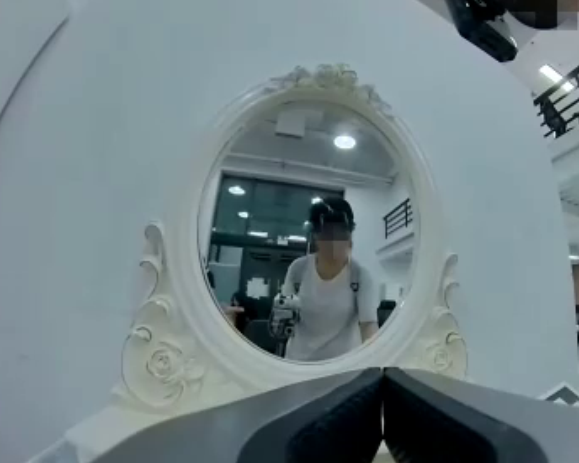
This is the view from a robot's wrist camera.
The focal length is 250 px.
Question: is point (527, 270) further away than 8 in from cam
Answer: Yep.

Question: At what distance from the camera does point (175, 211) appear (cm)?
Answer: 47.2 cm.

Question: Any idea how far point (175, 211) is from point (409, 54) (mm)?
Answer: 774 mm.

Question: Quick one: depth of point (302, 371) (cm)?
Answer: 40.7 cm.

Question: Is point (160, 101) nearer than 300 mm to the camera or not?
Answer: Nope.

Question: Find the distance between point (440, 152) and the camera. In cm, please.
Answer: 55.0 cm.

